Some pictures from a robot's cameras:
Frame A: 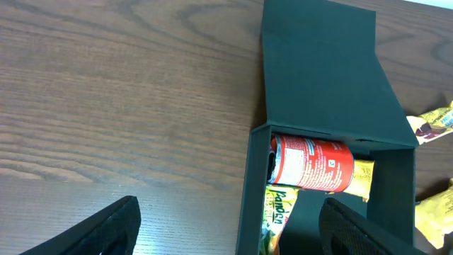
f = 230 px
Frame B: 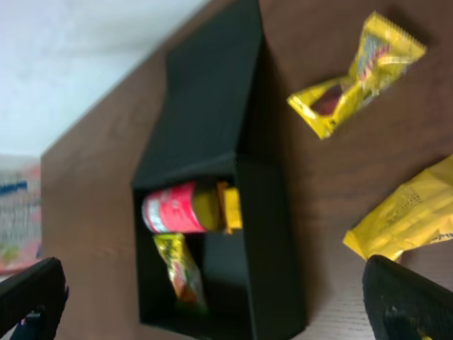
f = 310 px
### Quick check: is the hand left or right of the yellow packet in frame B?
Left.

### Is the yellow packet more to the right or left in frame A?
Right.

